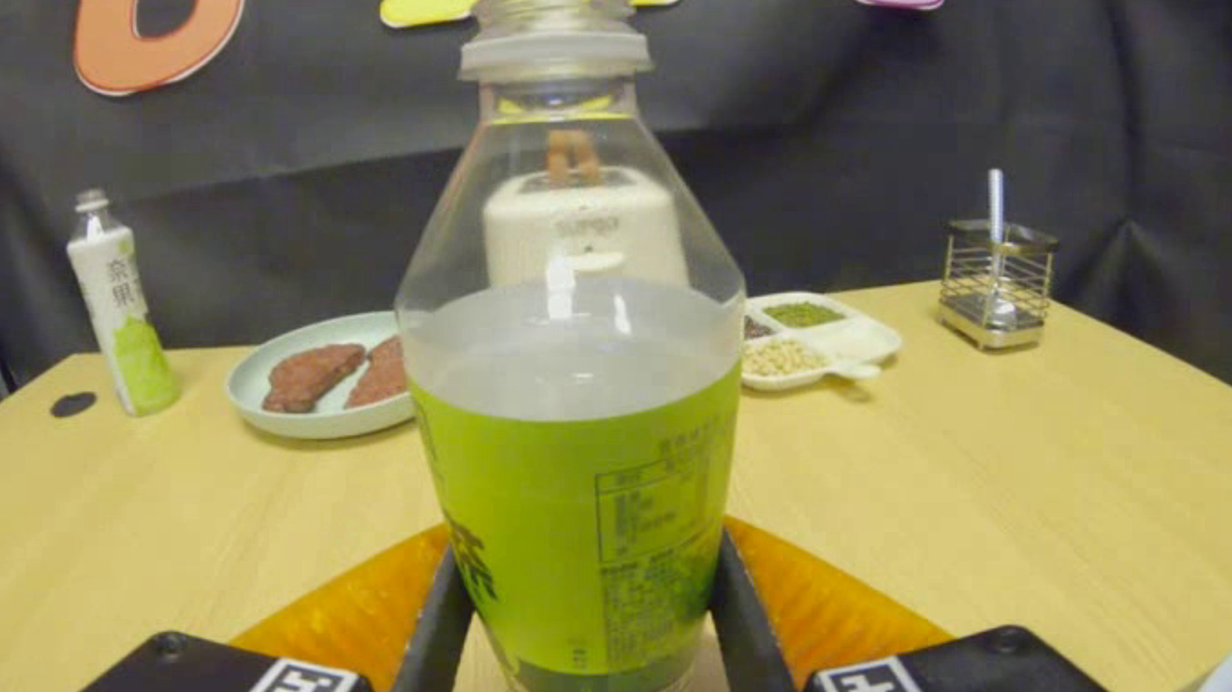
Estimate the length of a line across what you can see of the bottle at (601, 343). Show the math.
Physical span ≈ 5.7 cm
Edges: (410, 385), (741, 314)
Apparent span = √((741 − 410)² + (385 − 314)²) = 339 px
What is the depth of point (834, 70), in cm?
56.8
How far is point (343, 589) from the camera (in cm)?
10.2
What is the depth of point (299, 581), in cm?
21.3
